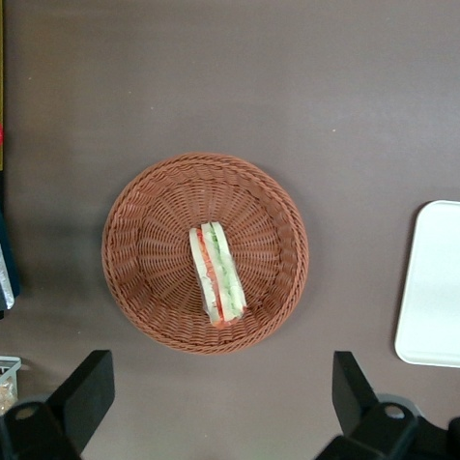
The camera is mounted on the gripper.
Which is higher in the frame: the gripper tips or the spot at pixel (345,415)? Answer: The gripper tips.
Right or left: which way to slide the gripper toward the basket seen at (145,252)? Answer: Left.
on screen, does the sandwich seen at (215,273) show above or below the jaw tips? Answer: Above.
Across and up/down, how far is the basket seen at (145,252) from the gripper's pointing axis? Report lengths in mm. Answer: Left: 151 millimeters, down: 40 millimeters.
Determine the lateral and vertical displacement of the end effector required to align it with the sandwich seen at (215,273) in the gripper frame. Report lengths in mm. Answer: Left: 36 millimeters, down: 53 millimeters.
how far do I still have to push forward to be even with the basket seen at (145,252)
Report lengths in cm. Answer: About 40.8 centimeters.
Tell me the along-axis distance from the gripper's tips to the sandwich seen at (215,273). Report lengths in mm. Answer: About 333 millimeters.
